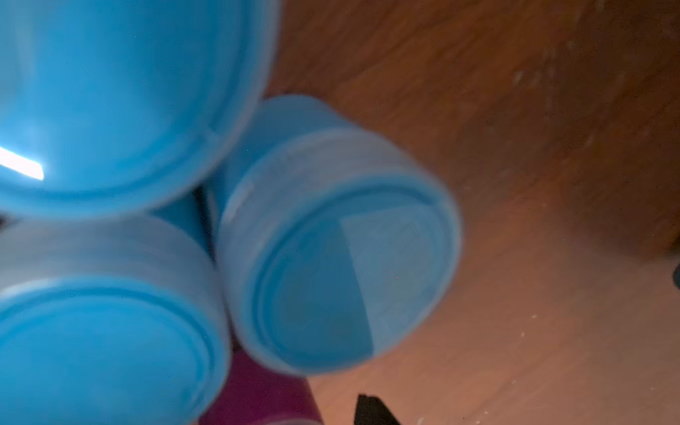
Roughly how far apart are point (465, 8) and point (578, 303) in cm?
14.4

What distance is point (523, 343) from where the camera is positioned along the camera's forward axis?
0.17 metres

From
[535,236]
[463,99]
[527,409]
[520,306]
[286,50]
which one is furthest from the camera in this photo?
[527,409]

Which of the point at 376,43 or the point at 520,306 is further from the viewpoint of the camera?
the point at 520,306

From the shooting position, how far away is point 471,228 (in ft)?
0.35

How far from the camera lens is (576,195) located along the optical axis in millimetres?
122

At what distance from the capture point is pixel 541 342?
0.17 metres

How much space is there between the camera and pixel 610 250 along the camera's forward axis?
0.500ft

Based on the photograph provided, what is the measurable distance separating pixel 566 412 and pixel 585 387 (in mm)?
28

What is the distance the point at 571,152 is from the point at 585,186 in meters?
0.02

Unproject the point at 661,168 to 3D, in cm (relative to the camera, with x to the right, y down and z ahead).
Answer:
(10.3, -1.3, 13.5)

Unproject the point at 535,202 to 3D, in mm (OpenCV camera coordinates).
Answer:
(56, -2, 114)

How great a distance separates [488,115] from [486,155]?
0.41 inches

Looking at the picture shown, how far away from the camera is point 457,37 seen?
0.240 feet

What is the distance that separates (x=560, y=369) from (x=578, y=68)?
0.17 metres

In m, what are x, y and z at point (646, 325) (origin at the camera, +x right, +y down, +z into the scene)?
(0.163, 0.059, 0.219)

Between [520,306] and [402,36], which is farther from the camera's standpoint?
[520,306]

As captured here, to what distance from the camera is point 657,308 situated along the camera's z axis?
211 mm

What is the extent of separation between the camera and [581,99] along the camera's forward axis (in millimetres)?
99

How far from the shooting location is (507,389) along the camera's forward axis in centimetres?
18.9

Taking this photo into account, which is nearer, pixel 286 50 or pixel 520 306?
pixel 286 50

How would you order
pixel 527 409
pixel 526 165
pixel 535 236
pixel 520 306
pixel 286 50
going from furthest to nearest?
pixel 527 409, pixel 520 306, pixel 535 236, pixel 526 165, pixel 286 50

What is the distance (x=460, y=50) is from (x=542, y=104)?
0.03 m
